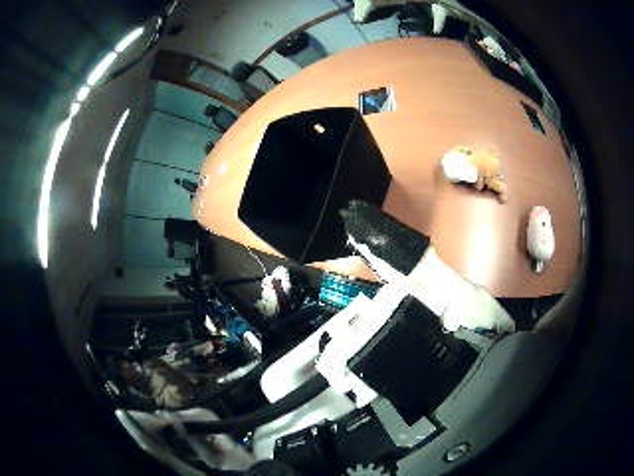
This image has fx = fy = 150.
The depth of the black open container @ [302, 183] is 0.50 metres.
The depth of the round orange-brown table @ [426, 119] is 0.33 metres.
The depth of the spot at pixel [397, 141] is 0.40 metres.
The depth of the spot at pixel [401, 203] is 0.40 metres.
The depth of the spot at pixel [244, 163] is 1.09 metres.
The depth of the spot at pixel [339, 131] is 0.30 metres.
Measured from the camera, the closer of the spot at pixel [282, 219] and the spot at pixel [195, 127] is the spot at pixel [282, 219].
Measured from the camera, the spot at pixel [246, 268] is 2.52 metres away.
